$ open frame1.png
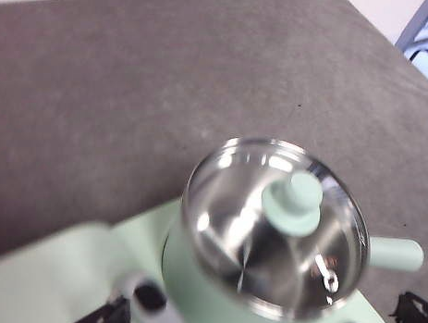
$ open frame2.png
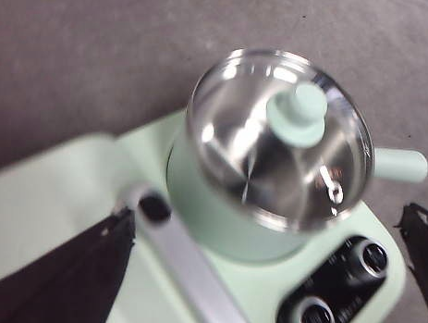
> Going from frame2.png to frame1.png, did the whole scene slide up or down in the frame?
Down.
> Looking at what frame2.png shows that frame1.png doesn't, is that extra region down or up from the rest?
Down.
